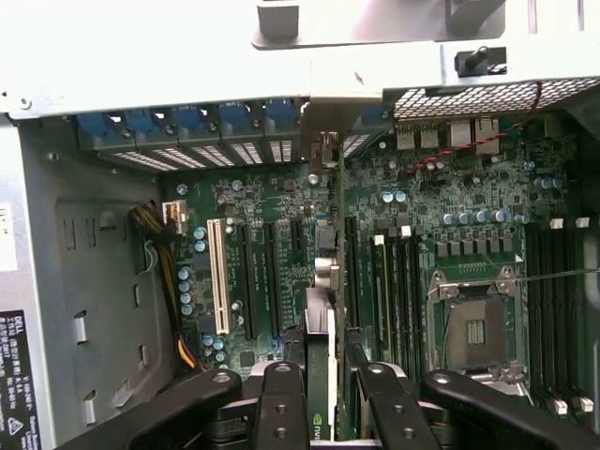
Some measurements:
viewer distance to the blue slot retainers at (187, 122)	6.4in
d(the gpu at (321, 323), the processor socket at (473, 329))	8.0in
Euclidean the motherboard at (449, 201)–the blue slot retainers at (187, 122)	8.2in
